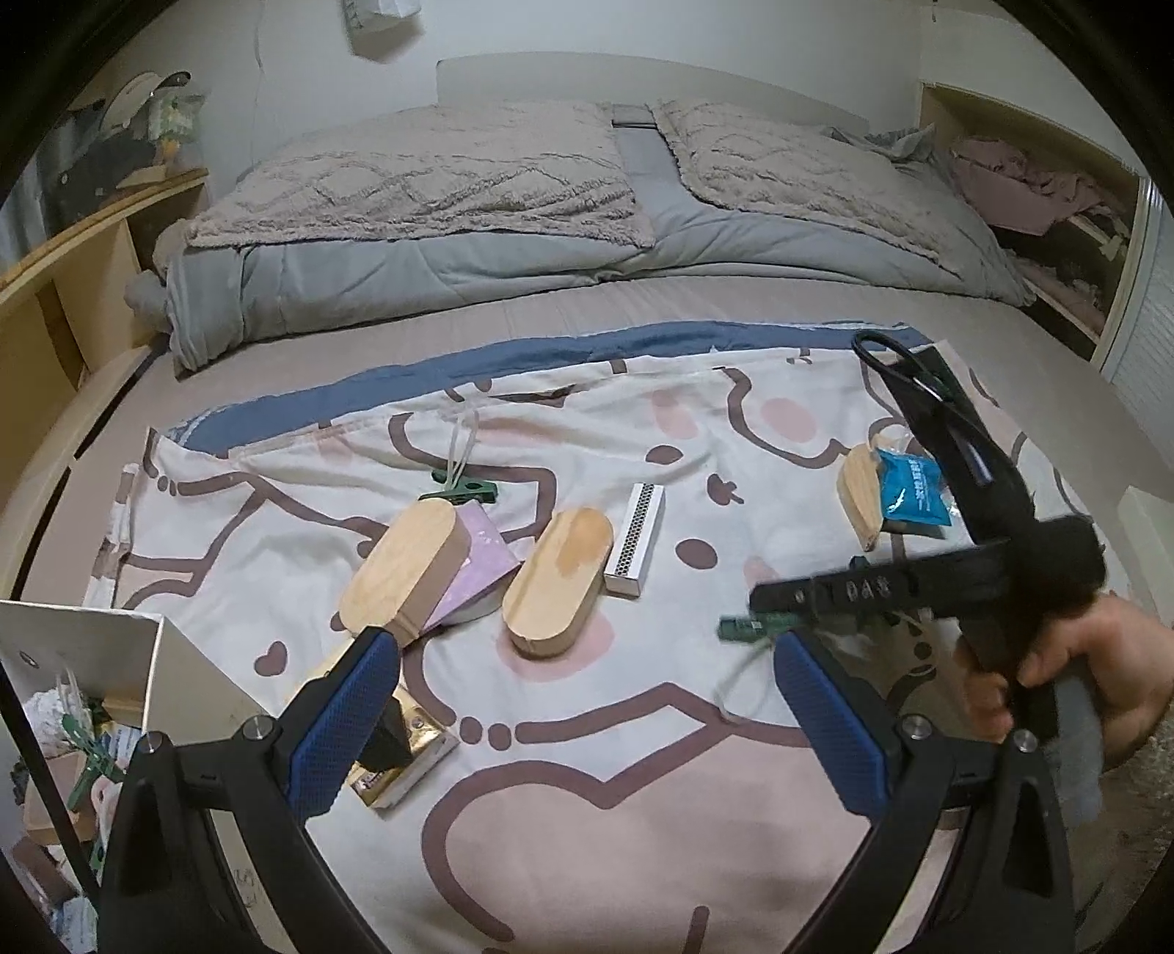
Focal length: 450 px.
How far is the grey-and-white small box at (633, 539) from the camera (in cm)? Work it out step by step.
Actual size ≈ 7.1 cm
Edges: (618, 596), (650, 483)
Size in the image = √((650 - 618)² + (596 - 483)²) = 117 px
Depth = focal length · actual size / size in the image = 450 · 7.1 / 117 = 27.3 cm
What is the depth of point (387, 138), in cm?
50.4
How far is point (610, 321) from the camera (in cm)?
50.6
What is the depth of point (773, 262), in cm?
63.3
